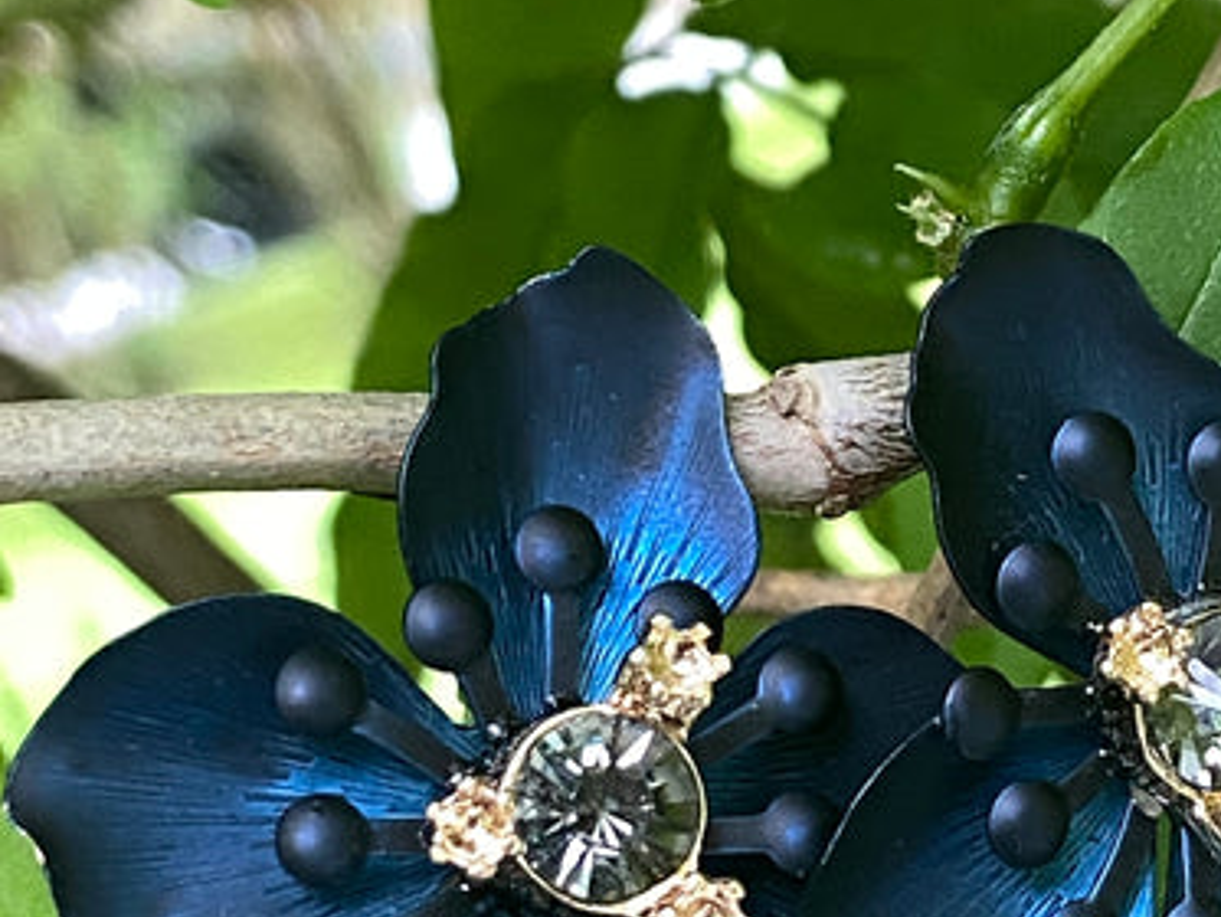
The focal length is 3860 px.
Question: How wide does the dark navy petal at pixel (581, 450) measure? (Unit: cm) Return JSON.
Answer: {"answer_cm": 1.5}

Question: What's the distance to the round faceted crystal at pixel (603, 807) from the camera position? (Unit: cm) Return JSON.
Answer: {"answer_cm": 16.4}

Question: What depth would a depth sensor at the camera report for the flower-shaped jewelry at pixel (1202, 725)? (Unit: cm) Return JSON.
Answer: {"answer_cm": 17.0}

